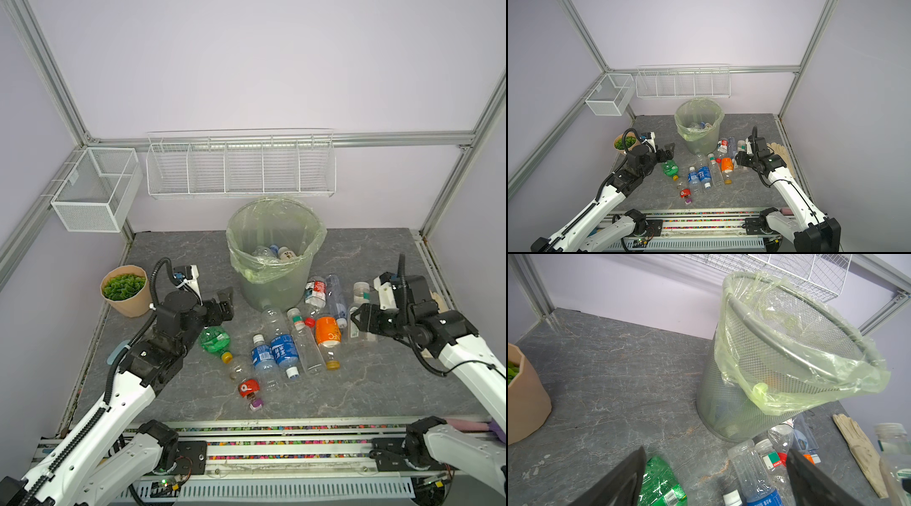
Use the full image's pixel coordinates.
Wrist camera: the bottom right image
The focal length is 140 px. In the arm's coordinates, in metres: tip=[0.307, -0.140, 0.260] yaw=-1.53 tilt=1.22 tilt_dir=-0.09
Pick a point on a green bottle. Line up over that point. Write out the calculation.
Green bottle: pixel (661, 481)
Going straight down, the gripper lands at: (669, 495)
Offset right in the picture ≈ -0.019 m
Offset up in the picture ≈ 0.018 m
Picture right, in the arm's axes = (cos(yaw), sin(yaw)) = (cos(-1.53), sin(-1.53)) = (0.041, -0.999)
Picture up, in the arm's axes = (-sin(yaw), cos(yaw)) = (0.999, 0.041)
Move = offset right · picture right + offset up · picture up = -0.019 · (0.041, -0.999) + 0.018 · (0.999, 0.041) = (0.017, 0.020) m
Target = tip + move = (0.307, -0.140) + (0.017, 0.020) = (0.324, -0.120) m
Distance to move = √(0.017² + 0.020²) = 0.026 m
Lined up before moving (within 0.02 m)? 0.026 ≥ 0.02, so no
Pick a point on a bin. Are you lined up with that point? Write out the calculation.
Bin: pixel (726, 406)
Going straight down, the gripper lands at: (669, 495)
Offset right in the picture ≈ 0.073 m
Offset up in the picture ≈ 0.120 m
Picture right, in the arm's axes = (cos(yaw), sin(yaw)) = (cos(-1.53), sin(-1.53)) = (0.041, -0.999)
Picture up, in the arm's axes = (-sin(yaw), cos(yaw)) = (0.999, 0.041)
Move = offset right · picture right + offset up · picture up = 0.073 · (0.041, -0.999) + 0.120 · (0.999, 0.041) = (0.123, -0.068) m
Target = tip + move = (0.307, -0.140) + (0.123, -0.068) = (0.430, -0.208) m
Distance to move = √(0.123² + (-0.068)²) = 0.141 m
Lined up (within 0.02 m)? 0.141 ≥ 0.02, so no
